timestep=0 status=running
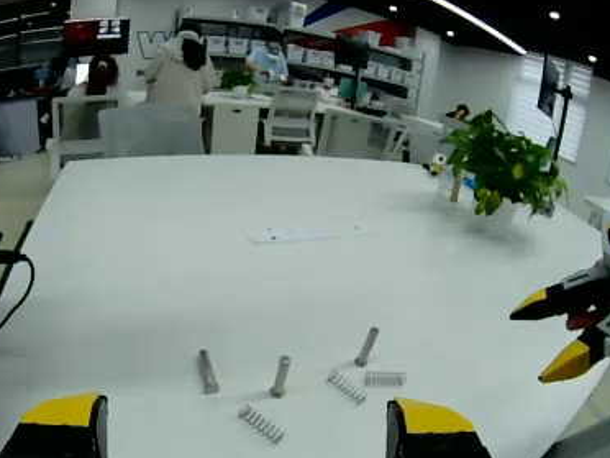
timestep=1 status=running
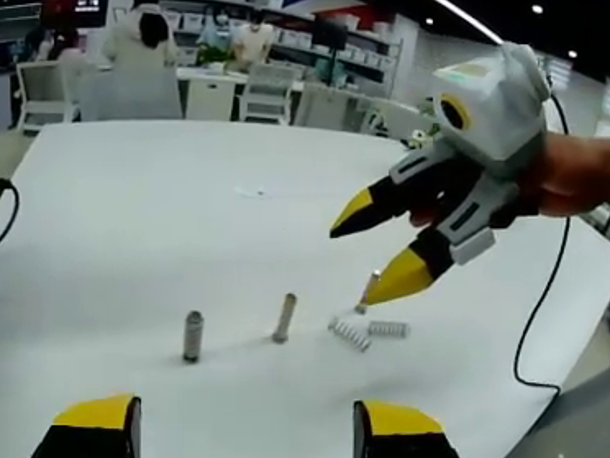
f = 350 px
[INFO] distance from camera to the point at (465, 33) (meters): 5.681
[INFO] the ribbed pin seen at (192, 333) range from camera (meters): 0.271
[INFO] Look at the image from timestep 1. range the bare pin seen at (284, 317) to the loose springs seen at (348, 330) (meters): 0.092
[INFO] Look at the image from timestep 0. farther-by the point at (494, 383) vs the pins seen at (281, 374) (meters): 0.075
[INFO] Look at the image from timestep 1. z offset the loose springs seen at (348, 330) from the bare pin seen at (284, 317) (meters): 0.053
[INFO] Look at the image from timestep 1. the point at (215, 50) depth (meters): 3.291
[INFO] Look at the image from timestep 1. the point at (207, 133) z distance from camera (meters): 0.985
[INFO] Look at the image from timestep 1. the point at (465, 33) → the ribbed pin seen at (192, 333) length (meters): 7.560
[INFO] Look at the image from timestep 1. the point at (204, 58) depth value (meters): 3.340
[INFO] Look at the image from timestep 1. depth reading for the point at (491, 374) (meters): 0.361
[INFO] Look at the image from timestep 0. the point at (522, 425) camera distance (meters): 0.338
